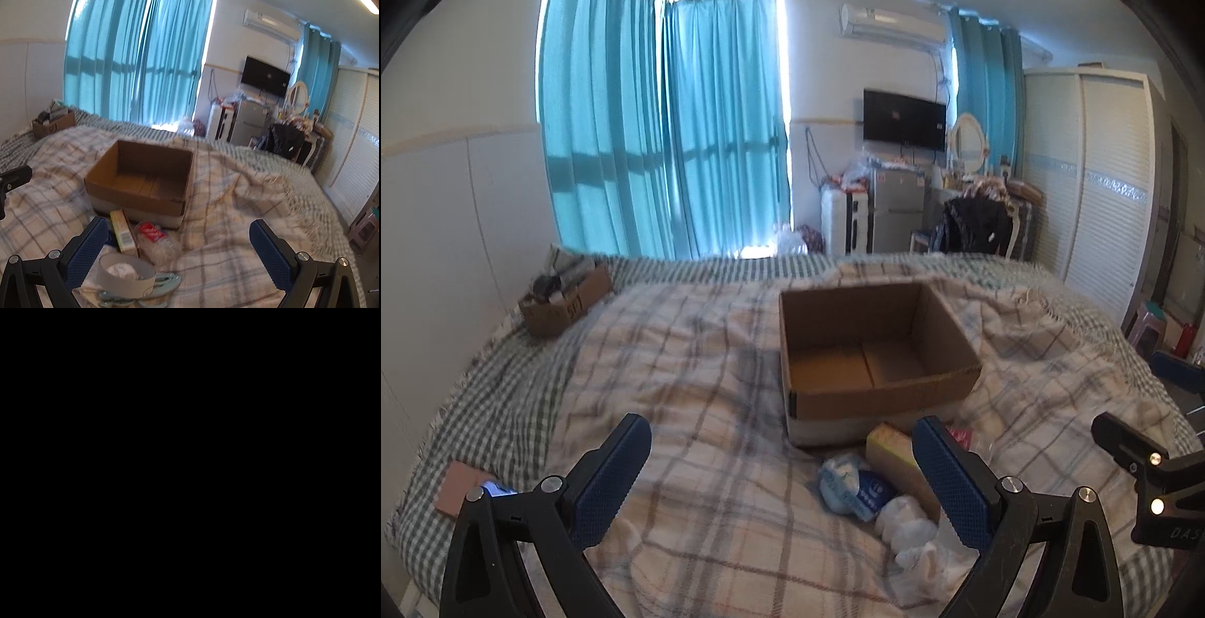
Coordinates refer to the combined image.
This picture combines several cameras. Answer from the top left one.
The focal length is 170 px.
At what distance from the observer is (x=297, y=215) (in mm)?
347

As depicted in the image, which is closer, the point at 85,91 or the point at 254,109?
the point at 85,91

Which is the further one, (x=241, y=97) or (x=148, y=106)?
(x=148, y=106)

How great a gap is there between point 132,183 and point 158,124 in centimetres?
232.2

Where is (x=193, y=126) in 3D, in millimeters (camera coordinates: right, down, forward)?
(53, -378, 2270)

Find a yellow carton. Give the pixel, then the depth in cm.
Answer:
(123,231), 25.4 cm

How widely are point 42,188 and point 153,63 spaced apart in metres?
2.48

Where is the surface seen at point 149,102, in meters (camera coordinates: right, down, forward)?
(-0.611, -0.814, 2.541)

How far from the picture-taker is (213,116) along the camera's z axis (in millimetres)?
2108

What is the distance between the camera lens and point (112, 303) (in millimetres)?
145

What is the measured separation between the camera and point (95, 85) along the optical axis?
128.9 centimetres

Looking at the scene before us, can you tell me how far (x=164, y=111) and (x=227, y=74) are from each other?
112.2 centimetres

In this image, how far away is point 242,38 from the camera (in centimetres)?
195.1

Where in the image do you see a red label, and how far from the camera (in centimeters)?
(156, 239), 27.1 centimeters

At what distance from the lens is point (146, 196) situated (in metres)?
0.30

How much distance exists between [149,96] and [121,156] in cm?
225.4

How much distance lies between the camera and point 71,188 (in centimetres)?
34.7

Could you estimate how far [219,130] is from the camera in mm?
2164

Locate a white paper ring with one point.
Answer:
(124, 275)

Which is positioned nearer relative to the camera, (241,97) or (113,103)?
(113,103)

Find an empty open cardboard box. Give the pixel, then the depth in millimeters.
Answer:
[141, 177], 491 millimeters
